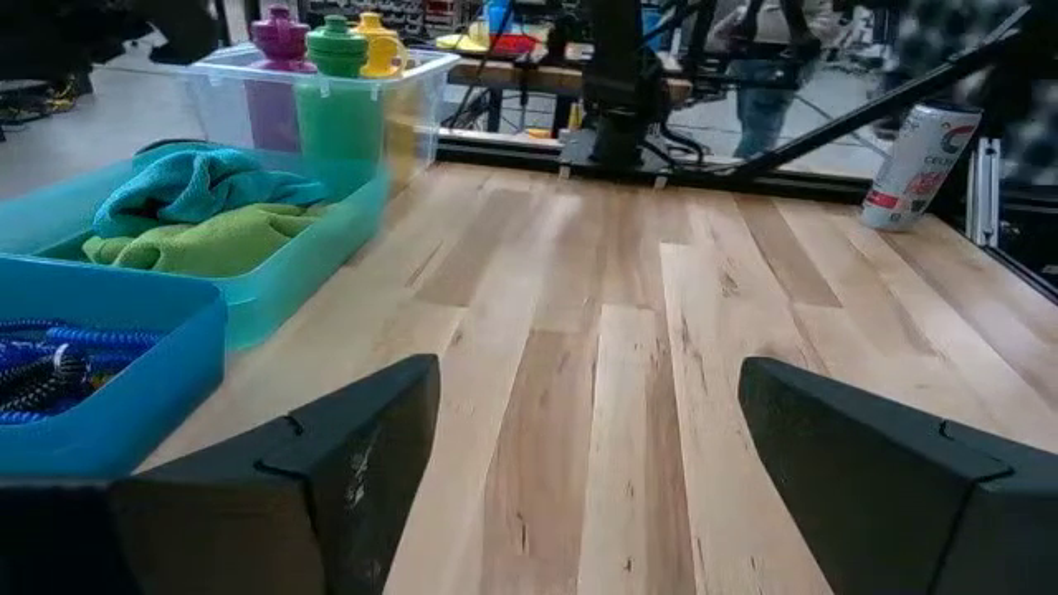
From this photo, how wide is the can? Answer in centimeters. No need to be exact. Leave out the unit. 7
Estimate how far the teal cloth at 207,179 lies from the lime-green cloth at 215,248 in the physical scene. Answer in centimeters. No need to be exact. Leave out the unit. 9
Straight-line distance, the can at 938,129 to the blue bin at 90,443? Answer in centimeters. No need to be exact. Leave out the unit. 84
How much distance separates the camera from the lime-green cloth at 215,248? Answer in centimeters. No need to be exact. Leave out the unit. 40
